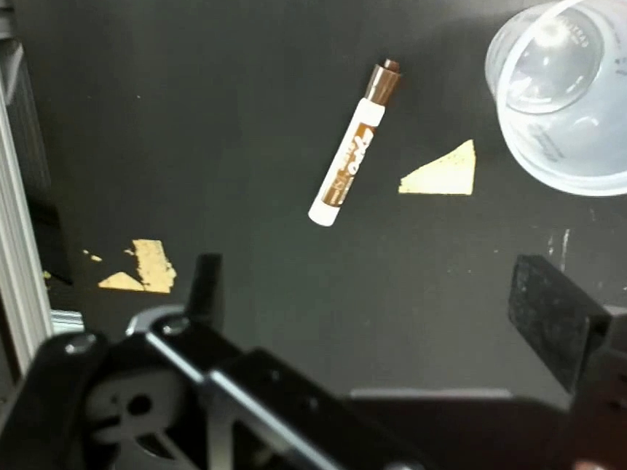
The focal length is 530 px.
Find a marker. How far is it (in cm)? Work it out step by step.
Position in the image: (385, 76)
Edges: (318, 223), (392, 60)
Size in pixels = √((392 - 318)² + (223 - 60)²) = 179 px
True size ≈ 12.2 cm
Distance = focal length × true size / size in pixels = 530 × 12.2 / 179 = 36.1 cm
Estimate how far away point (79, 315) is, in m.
0.486
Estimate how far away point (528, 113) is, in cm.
34.0
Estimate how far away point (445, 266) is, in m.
0.399
